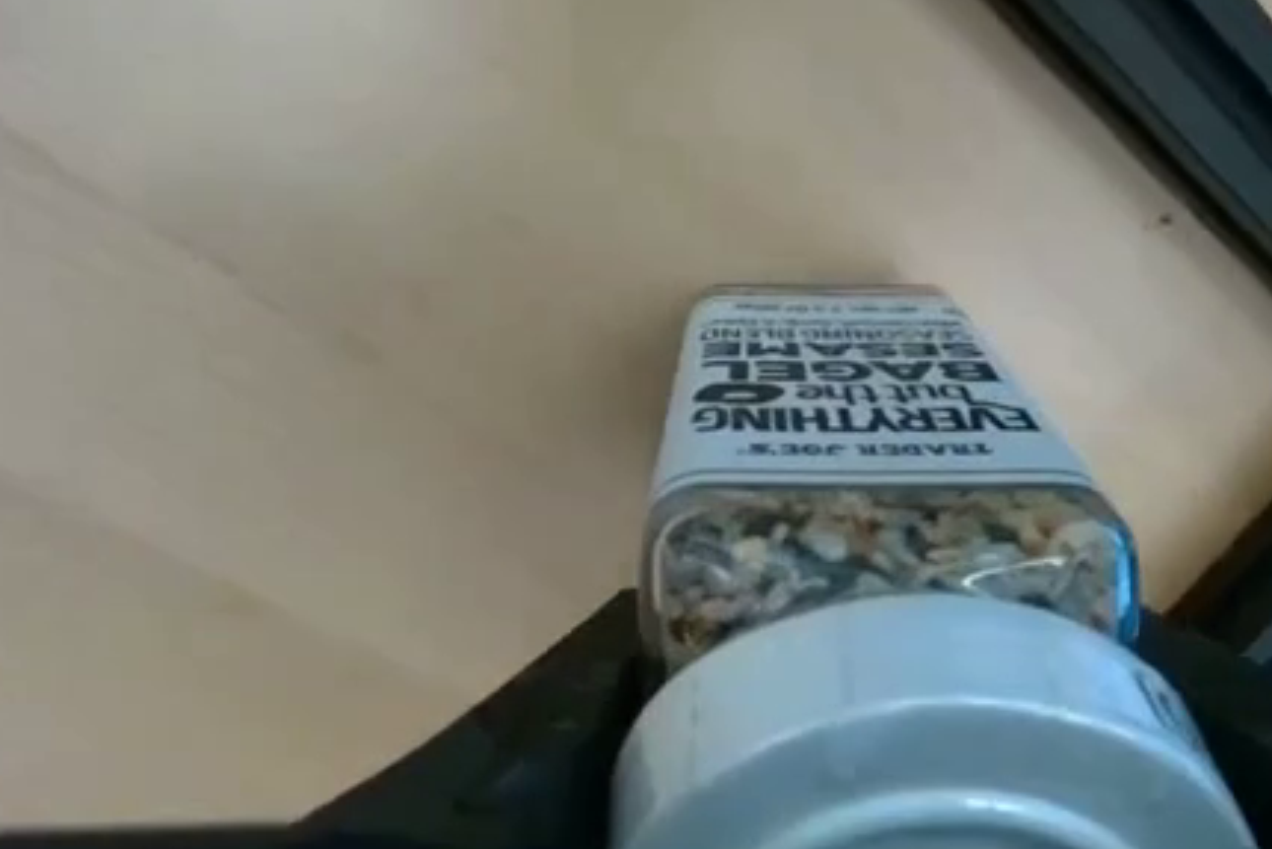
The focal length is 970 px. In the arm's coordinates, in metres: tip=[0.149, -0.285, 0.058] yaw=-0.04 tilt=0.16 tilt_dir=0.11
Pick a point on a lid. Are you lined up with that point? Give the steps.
Lid: pixel (927, 806)
Going straight down, the gripper lands at: (850, 645)
Gap right in the picture ≈ -0.008 m, ignoring height (the point only appears right of the landing spot because of the viewpoint)
Gap up in the picture ≈ 0.015 m, ignoring height (the point only appears below the landing spot because of the viewpoint)
Picture right, in the arm's axes = (cos(yaw), sin(yaw)) = (cos(-0.04), sin(-0.04)) = (0.999, -0.040)
Picture up, in the arm's axes = (-sin(yaw), cos(yaw)) = (0.040, 0.999)
Move = gap right × picture right + gap up × picture up = -0.008 × (0.999, -0.040) + 0.015 × (0.040, 0.999) = (-0.007, 0.015) m
Target = tip + move = (0.149, -0.285) + (-0.007, 0.015) = (0.142, -0.270) m
Length of the move = √((-0.007)² + 0.015²) = 0.017 m
Lined up (within 0.02 m)? 0.017 < 0.02, so yes
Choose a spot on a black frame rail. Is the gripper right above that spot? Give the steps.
Black frame rail: pixel (1235, 125)
Going straight down, the gripper lands at: (850, 645)
Gap right in the picture ≈ 0.068 m
Gap up in the picture ≈ 0.057 m
Picture right, in the arm's axes = (cos(yaw), sin(yaw)) = (cos(-0.04), sin(-0.04)) = (0.999, -0.040)
Picture up, in the arm's axes = (-sin(yaw), cos(yaw)) = (0.040, 0.999)
Move = gap right × picture right + gap up × picture up = 0.068 × (0.999, -0.040) + 0.057 × (0.040, 0.999) = (0.070, 0.054) m
Target = tip + move = (0.149, -0.285) + (0.070, 0.054) = (0.219, -0.231) m
Length of the move = √(0.070² + 0.054²) = 0.088 m
Lined up (within 0.02 m)? 0.088 ≥ 0.02, so no
